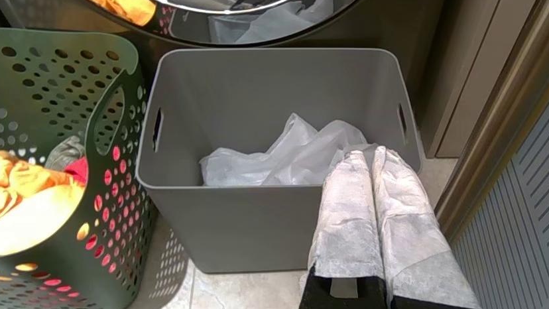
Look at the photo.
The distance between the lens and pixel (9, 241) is 64.5 centimetres.
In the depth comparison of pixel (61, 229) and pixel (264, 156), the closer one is pixel (61, 229).
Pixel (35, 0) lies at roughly 67.1 centimetres from the camera.
